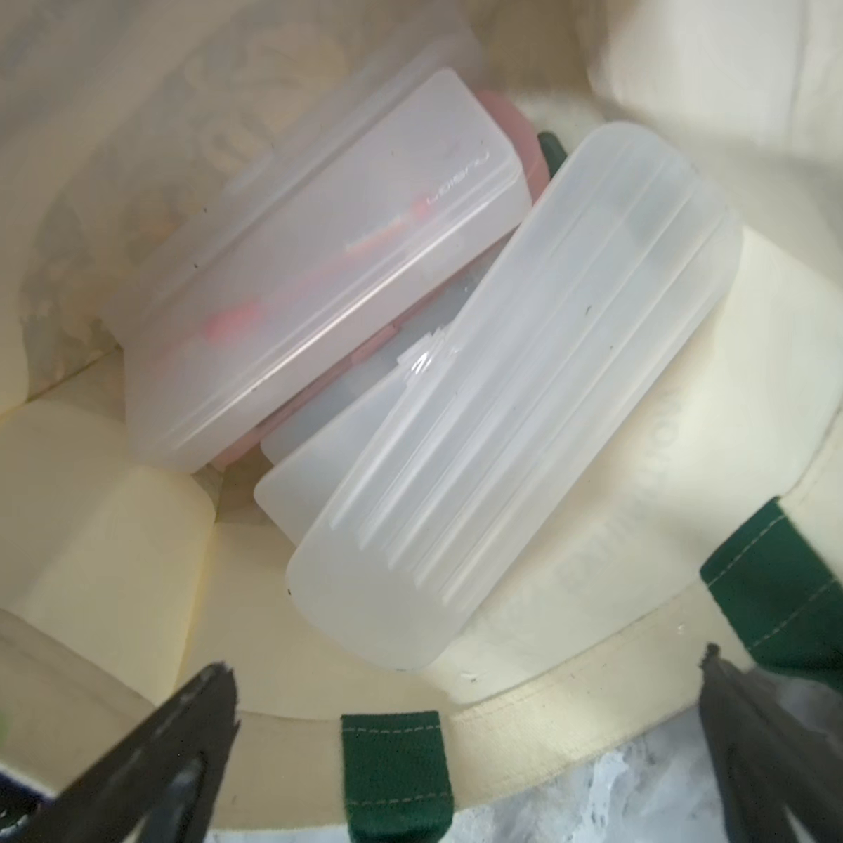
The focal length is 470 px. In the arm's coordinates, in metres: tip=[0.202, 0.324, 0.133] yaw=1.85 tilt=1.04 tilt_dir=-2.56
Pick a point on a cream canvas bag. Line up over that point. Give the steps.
Cream canvas bag: at (30, 577)
Going straight down, the gripper lands at: (601, 693)
Error right in the image ≈ -0.145 m
Error up in the image ≈ 0.028 m
Image right, in the arm's axes = (cos(yaw), sin(yaw)) = (cos(1.85), sin(1.85)) = (-0.276, 0.961)
Image up, in the arm's axes = (-sin(yaw), cos(yaw)) = (-0.961, -0.276)
Move = error right × image right + error up × image up = -0.145 × (-0.276, 0.961) + 0.028 × (-0.961, -0.276) = (0.013, -0.147) m
Goal = tip + move = (0.202, 0.324) + (0.013, -0.147) = (0.215, 0.177) m
Distance to move = √(0.013² + (-0.147)²) = 0.148 m
Already lined up (within 0.02 m)? 0.148 ≥ 0.02, so no
